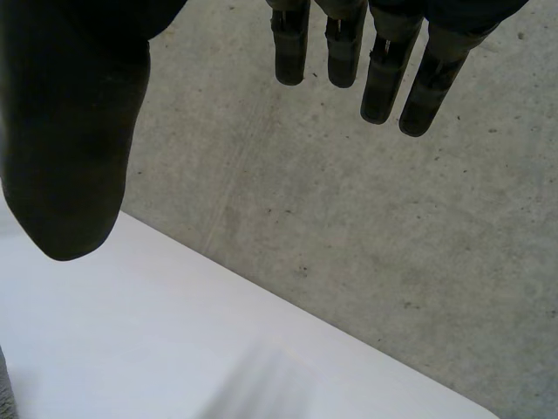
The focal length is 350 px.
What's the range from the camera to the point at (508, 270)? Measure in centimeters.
about 58.6 cm
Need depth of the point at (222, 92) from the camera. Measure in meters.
about 0.697 m
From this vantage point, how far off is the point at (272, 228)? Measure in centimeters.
about 69.5 cm
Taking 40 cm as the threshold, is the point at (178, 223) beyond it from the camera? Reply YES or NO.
YES
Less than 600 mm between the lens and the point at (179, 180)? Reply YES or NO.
NO
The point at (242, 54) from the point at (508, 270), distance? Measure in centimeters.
about 62.7 cm
